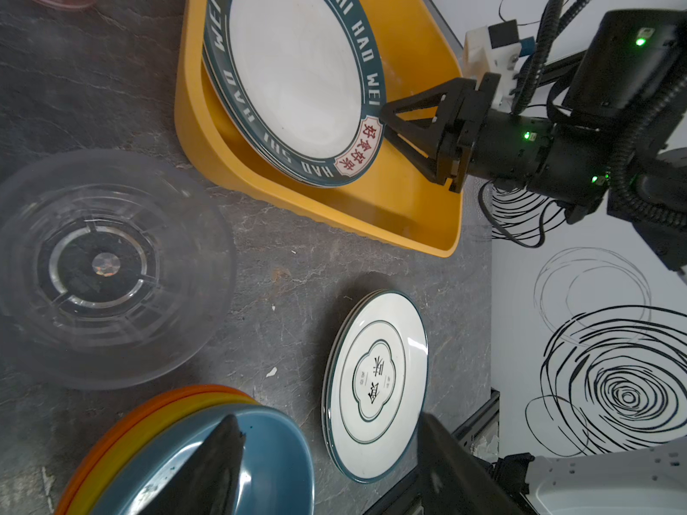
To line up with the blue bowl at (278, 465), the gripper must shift left.
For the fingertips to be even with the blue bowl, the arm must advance 4.4cm.
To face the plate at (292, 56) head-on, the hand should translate 2.8cm to the left and 12.4cm up.
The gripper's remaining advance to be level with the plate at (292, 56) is 23.0cm.
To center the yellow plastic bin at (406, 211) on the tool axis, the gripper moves 11.6cm to the right and 3.8cm down.
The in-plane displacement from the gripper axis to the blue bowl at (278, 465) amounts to 3.0cm to the left and 9.5cm down.
